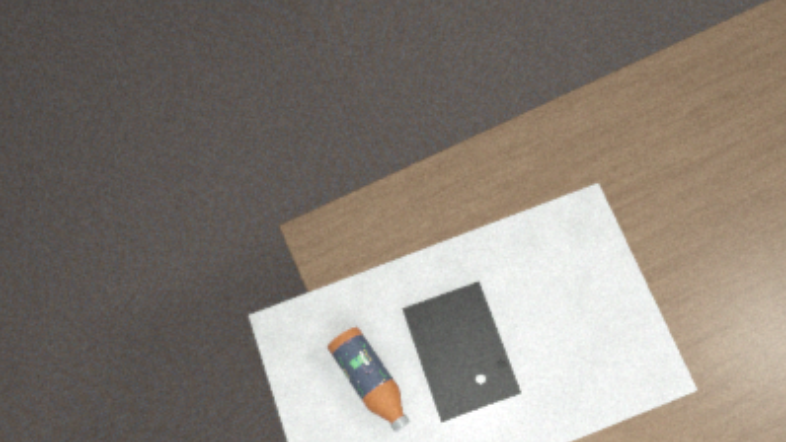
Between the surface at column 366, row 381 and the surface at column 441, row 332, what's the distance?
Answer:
Approximately 14.9 centimeters.
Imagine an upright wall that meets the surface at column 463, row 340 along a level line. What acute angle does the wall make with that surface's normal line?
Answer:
Approximately 0°.
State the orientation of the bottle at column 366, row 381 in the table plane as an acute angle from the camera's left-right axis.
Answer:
Approximately 56°.
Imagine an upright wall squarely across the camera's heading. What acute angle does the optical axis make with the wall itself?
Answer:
Approximately 22°.
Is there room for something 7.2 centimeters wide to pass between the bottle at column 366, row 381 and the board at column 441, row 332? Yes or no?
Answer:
No.
